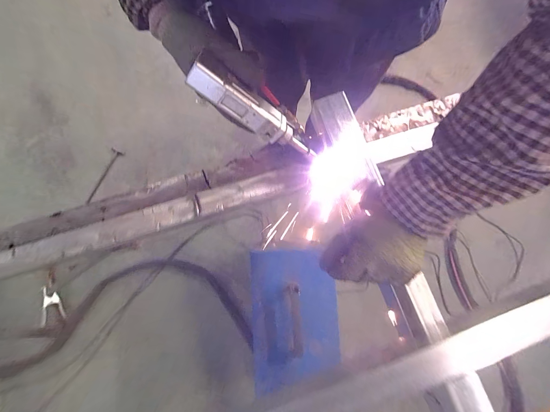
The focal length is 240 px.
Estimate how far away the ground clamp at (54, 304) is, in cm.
104.3
